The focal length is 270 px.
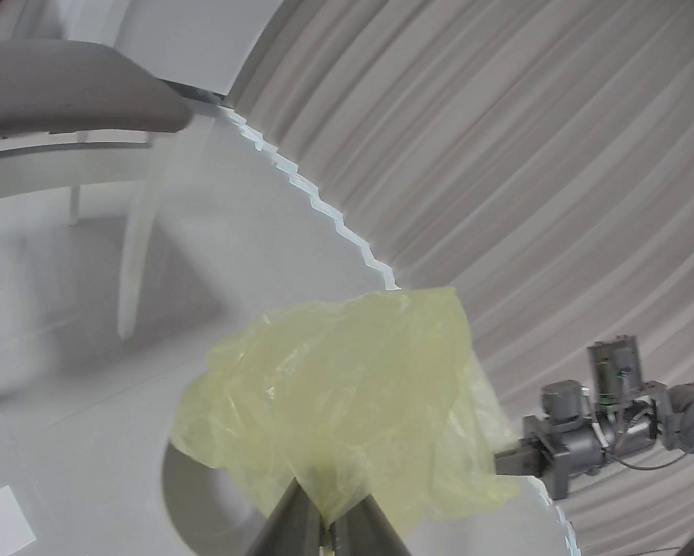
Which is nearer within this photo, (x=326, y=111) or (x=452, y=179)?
(x=452, y=179)

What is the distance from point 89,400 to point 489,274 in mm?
1413

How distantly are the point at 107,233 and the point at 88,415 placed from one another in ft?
1.521

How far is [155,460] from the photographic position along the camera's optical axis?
0.315 metres

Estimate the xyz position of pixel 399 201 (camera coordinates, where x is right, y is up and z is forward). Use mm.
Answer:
(267, 388, 1378)

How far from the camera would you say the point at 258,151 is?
1.565m

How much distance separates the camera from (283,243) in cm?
102.2

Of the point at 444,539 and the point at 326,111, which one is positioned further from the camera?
the point at 326,111

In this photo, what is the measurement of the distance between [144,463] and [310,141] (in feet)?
5.518

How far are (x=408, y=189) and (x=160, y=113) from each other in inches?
50.21

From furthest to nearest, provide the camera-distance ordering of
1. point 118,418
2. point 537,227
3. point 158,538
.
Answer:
point 537,227 → point 118,418 → point 158,538

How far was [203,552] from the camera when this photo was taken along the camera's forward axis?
253 millimetres

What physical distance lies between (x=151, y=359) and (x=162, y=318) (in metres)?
0.103

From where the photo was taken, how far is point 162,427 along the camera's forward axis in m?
0.362

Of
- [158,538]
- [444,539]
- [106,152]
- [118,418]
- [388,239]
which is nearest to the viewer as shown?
[106,152]

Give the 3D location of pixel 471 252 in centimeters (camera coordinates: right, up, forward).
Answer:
(57.3, 12.7, 121.4)

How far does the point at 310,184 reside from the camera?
1583mm

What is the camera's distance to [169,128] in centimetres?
21.9

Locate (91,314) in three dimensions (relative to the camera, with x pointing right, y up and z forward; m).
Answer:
(-0.506, -0.051, 0.400)

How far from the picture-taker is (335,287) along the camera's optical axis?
3.428 feet

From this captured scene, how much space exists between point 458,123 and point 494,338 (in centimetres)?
101.5

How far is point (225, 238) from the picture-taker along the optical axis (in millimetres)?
826

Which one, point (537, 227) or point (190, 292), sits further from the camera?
point (537, 227)
